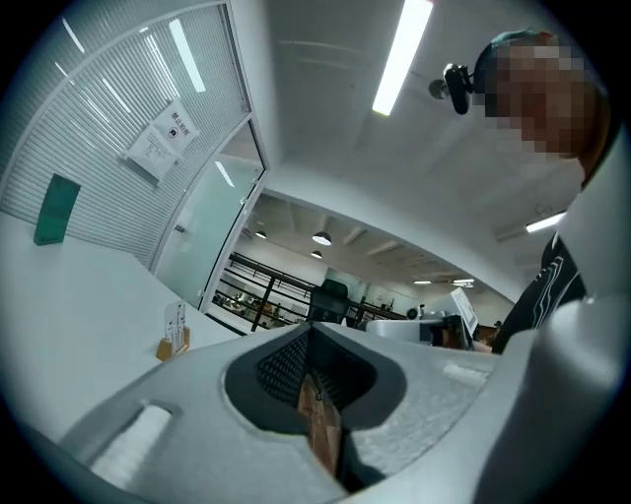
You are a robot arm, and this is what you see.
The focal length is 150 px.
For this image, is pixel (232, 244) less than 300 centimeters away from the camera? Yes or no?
Yes.

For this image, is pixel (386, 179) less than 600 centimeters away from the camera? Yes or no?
Yes.

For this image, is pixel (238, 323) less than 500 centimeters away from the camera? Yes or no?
Yes.

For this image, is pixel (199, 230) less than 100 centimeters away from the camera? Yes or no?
No.

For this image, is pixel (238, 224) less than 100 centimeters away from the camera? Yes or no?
No.

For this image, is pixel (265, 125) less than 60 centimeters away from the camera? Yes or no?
No.

